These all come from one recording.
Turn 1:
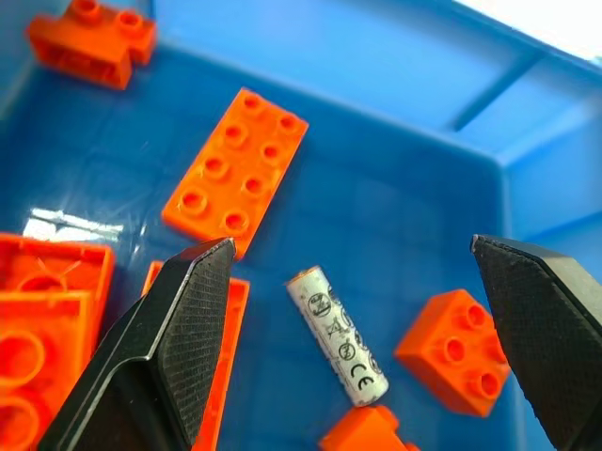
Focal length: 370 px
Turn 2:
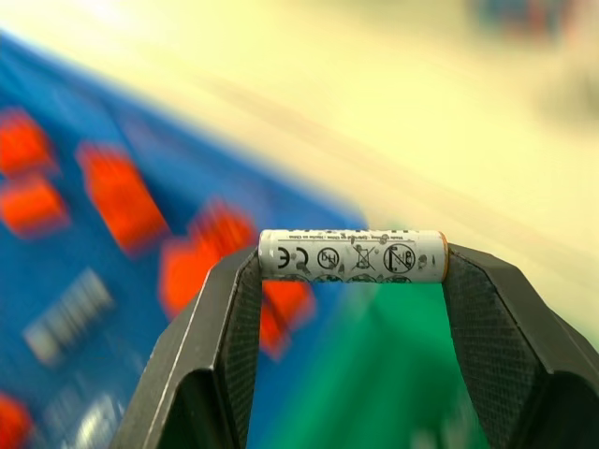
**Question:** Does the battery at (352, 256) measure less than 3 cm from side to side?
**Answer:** yes

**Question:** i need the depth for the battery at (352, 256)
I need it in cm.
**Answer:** about 9.2 cm

